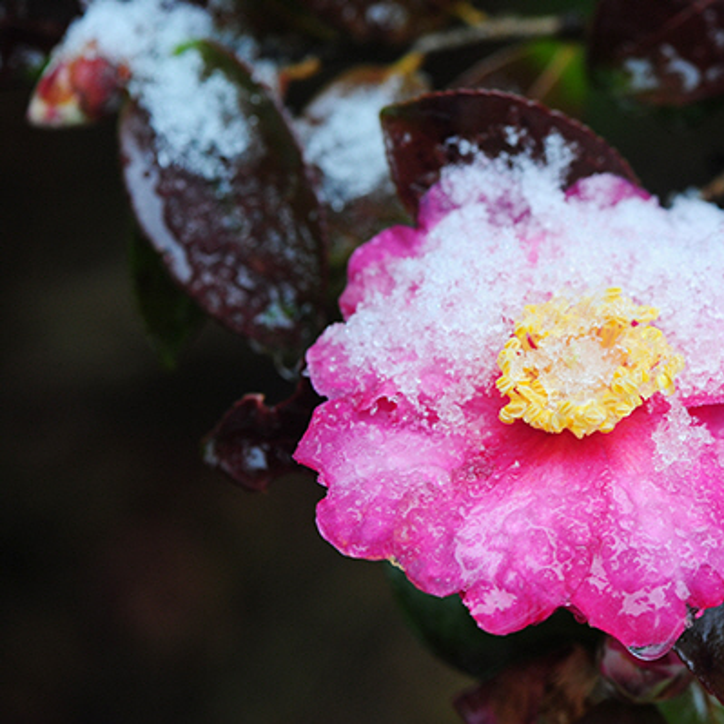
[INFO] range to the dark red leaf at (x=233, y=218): 15.2 cm
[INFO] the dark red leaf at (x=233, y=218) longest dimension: 4.0 cm
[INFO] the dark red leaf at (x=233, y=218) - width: 2.0 cm
